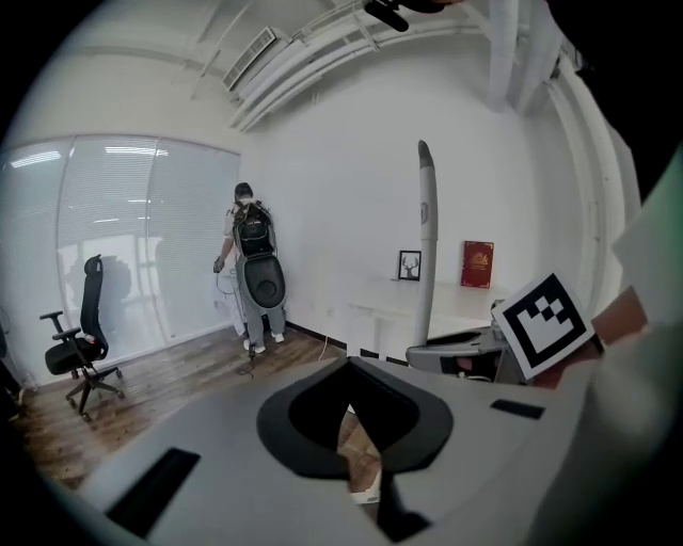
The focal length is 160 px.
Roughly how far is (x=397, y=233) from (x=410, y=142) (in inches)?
26.93

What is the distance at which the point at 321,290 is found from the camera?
154.0 centimetres

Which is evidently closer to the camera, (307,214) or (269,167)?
(307,214)

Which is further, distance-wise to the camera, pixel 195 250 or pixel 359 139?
pixel 195 250

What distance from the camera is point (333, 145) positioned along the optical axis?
125.0cm

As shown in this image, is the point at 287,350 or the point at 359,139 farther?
the point at 287,350

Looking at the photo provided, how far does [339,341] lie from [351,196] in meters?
1.32

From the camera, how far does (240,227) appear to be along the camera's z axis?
1191 mm

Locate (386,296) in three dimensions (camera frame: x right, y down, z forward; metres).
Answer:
(0.190, 0.097, 0.683)

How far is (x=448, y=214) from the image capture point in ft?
2.88

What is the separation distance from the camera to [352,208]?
1.24 m

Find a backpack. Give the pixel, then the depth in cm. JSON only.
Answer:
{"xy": [255, 266], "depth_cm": 125.9}

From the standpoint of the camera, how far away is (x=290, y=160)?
156.7 centimetres

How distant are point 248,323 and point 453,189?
1929mm

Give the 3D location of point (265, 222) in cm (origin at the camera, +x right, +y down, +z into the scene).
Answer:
(-67.8, -45.9, 128.8)

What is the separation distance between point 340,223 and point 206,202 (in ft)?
5.66

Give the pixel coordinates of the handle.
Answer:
(425, 245)

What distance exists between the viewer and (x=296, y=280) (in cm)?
173.4

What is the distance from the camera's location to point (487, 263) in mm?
761
